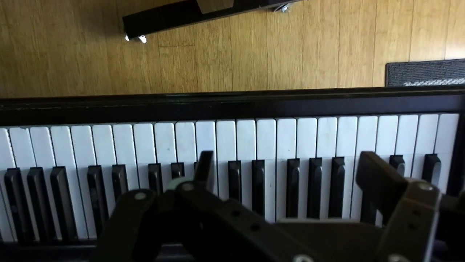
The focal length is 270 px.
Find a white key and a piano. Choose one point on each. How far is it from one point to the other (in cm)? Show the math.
White key: pixel (60, 133), depth ≈ 30.5 cm
Piano: pixel (91, 147), depth ≈ 31.0 cm
Gap across the image ≈ 3.7 cm
Depth gap = 31.0 − 30.5 = 0.5 cm
Distance = √(gap across the image² + depth gap²) = √(3.7² + 0.5²) = 3.7 cm
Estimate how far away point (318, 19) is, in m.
0.99
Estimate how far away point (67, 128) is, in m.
0.30
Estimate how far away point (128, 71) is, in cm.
102.9
